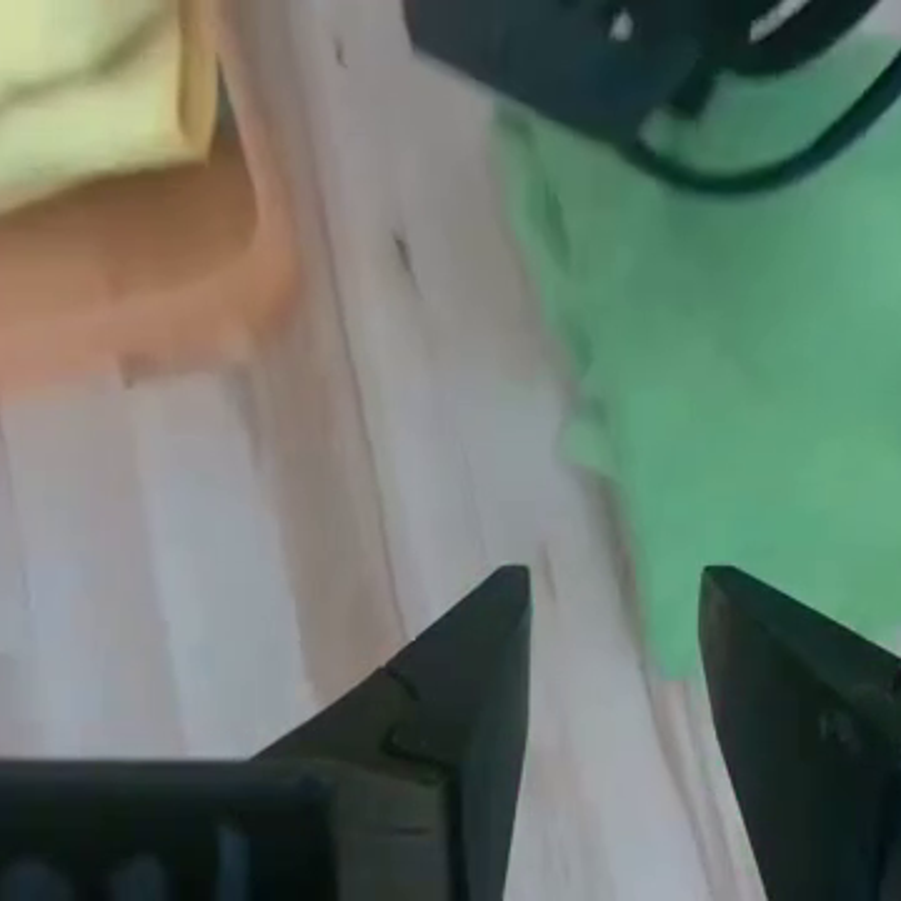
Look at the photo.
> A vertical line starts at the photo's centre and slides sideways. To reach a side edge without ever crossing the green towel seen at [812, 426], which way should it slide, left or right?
Left
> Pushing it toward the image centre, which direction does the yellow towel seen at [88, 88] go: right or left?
Right
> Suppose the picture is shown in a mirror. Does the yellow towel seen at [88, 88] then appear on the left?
No
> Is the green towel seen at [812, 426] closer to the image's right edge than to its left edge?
Yes
